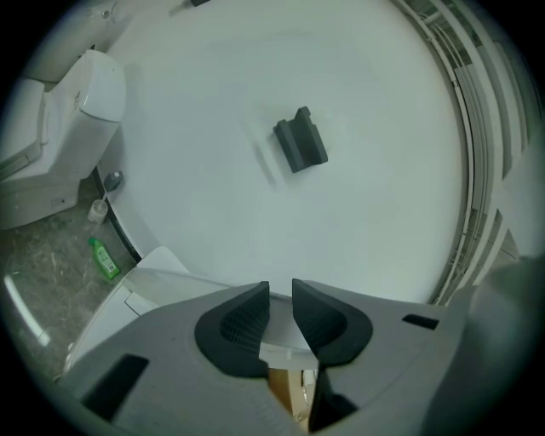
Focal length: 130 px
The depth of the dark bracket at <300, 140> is 35.5 cm.
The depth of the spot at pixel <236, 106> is 34.3 cm.
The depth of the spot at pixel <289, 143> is 32.9 cm.
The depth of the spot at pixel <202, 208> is 45.2 cm.
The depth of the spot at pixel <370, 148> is 40.4 cm.
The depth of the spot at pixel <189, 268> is 54.5 cm.
